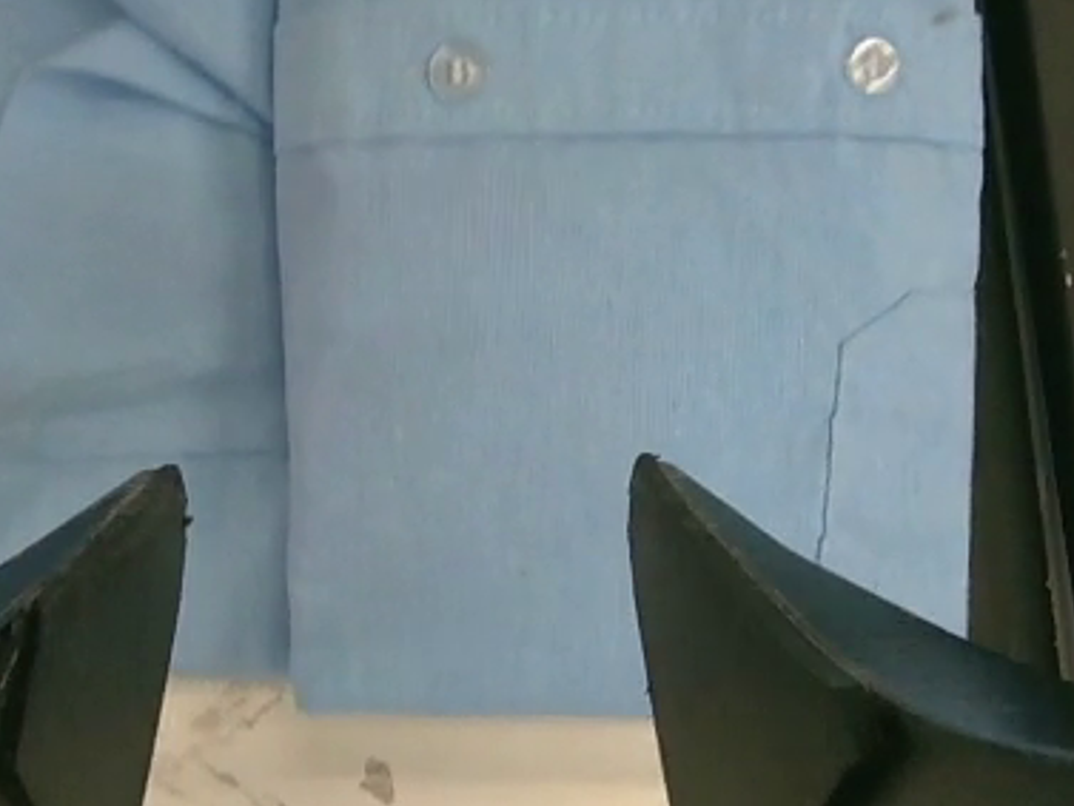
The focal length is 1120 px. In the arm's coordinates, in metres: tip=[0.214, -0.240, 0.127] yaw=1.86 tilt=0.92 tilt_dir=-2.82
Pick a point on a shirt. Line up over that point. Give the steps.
Shirt: pixel (388, 101)
Going straight down, the gripper lands at: (423, 459)
Error right in the picture ≈ -0.006 m
Error up in the picture ≈ 0.075 m
Picture right, in the arm's axes = (cos(yaw), sin(yaw)) = (cos(1.86), sin(1.86)) = (-0.285, 0.958)
Picture up, in the arm's axes = (-sin(yaw), cos(yaw)) = (-0.958, -0.285)
Move = error right · picture right + error up · picture up = -0.006 · (-0.285, 0.958) + 0.075 · (-0.958, -0.285) = (-0.070, -0.027) m
New position = tip + move = (0.214, -0.240) + (-0.070, -0.027) = (0.144, -0.267) m
Length of the move = √((-0.070)² + (-0.027)²) = 0.075 m
Lined up to begin with (within 0.02 m)? 0.075 ≥ 0.02, so no
